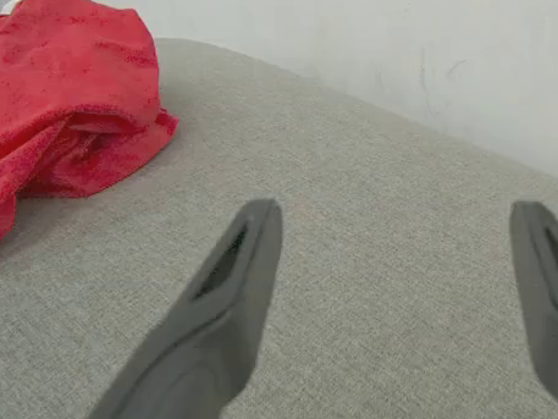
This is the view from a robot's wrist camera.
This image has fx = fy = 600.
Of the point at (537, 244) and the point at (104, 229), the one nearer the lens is the point at (537, 244).
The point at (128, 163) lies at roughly 38.1 cm from the camera.
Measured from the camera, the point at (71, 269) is 31.4 cm away.
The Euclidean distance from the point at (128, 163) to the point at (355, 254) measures 15.4 cm.
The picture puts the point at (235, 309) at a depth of 9.0 cm.
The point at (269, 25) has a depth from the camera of 73.5 cm.
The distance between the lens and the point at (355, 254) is 30.9 cm.
